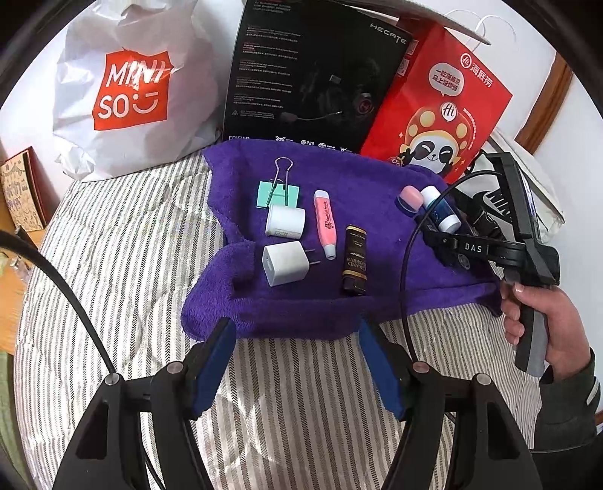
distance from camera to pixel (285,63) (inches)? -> The distance between the lens and pixel (285,63) is 7.7 inches.
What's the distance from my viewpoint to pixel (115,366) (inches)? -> The z-distance from the camera to pixel (115,366) is 4.7 inches.
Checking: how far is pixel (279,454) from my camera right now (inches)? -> Pixel (279,454) sits 4.7 inches from the camera.
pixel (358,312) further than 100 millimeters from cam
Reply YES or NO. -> YES
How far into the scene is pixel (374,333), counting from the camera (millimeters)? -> The camera is separated from pixel (374,333) by 92 millimeters.
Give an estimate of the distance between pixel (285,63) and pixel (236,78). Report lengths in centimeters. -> In the real scene, pixel (285,63) and pixel (236,78) are separated by 6.1 centimeters, point to point.
